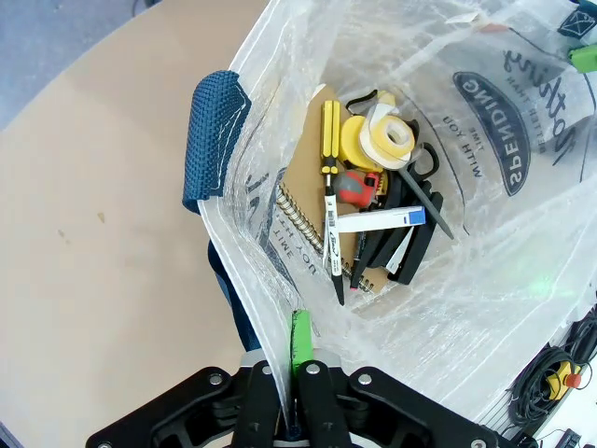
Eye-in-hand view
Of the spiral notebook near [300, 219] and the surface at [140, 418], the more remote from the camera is the spiral notebook near [300, 219].
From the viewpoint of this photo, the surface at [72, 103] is 32.1 centimetres away.
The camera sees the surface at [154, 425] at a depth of 7.6 centimetres.
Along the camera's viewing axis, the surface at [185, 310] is 36.0 centimetres out.
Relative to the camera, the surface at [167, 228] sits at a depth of 35.3 centimetres.
